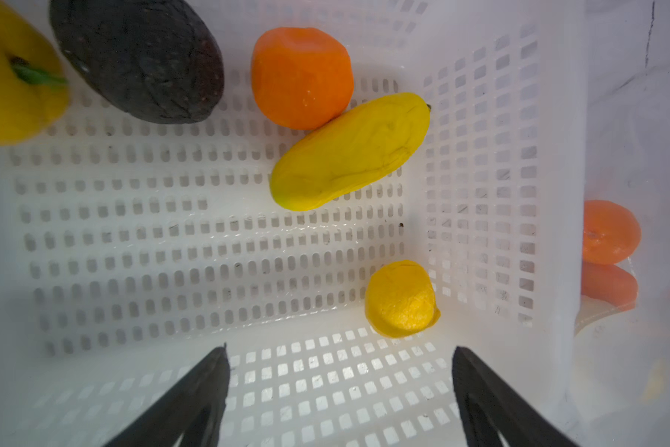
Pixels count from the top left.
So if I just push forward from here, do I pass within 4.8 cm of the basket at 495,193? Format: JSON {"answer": false}
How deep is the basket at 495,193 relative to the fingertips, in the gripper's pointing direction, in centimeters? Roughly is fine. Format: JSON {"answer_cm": 9}
